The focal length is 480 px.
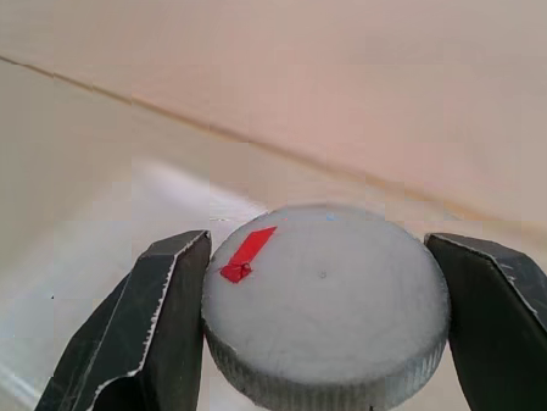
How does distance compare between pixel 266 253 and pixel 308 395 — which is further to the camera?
pixel 266 253

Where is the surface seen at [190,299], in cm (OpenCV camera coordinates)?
(-1.5, 1.7, 8.5)

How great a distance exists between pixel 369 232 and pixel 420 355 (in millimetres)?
30

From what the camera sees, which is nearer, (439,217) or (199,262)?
(199,262)

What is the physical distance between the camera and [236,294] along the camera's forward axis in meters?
0.089

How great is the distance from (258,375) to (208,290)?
0.067 ft

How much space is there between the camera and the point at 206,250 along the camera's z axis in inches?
3.91

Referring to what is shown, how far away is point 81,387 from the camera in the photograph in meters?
0.061

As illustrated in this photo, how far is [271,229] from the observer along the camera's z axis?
0.103 metres

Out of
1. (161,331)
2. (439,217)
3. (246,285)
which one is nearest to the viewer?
(161,331)

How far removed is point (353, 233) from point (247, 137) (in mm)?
230

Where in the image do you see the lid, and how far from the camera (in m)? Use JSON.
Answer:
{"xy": [324, 309], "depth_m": 0.084}

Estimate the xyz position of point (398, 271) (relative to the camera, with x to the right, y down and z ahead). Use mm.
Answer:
(24, 12, 91)

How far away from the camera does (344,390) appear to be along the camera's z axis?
0.073 meters

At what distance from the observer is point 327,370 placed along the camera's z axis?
7.5 cm

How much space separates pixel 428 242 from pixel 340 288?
2.6 centimetres

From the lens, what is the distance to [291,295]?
0.285 ft

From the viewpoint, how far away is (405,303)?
85 millimetres
